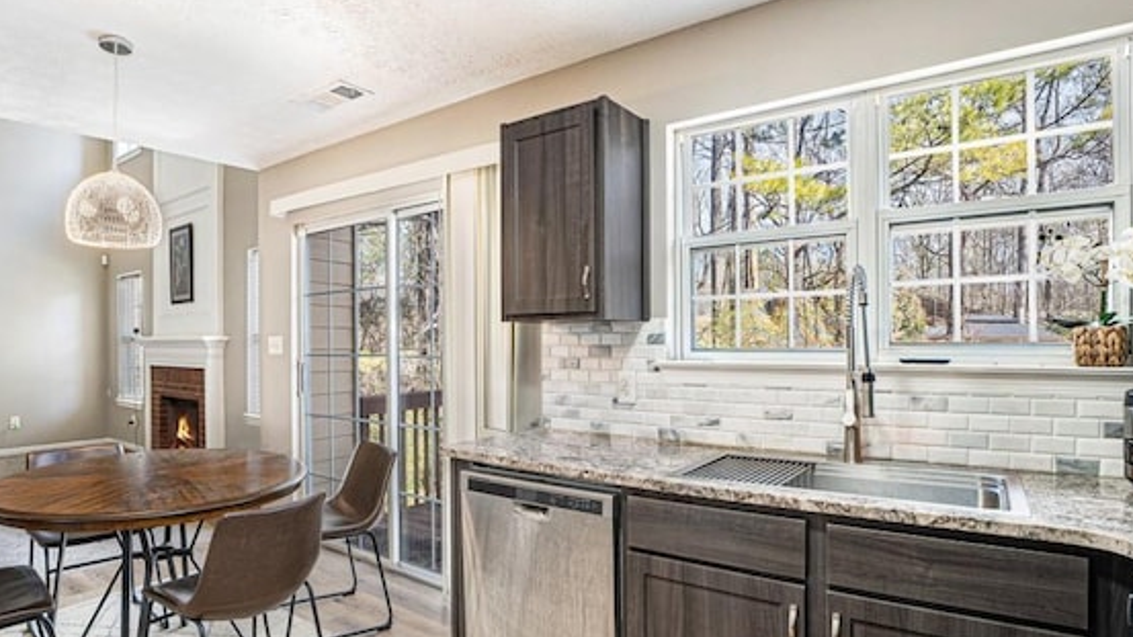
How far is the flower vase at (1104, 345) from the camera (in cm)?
186.6
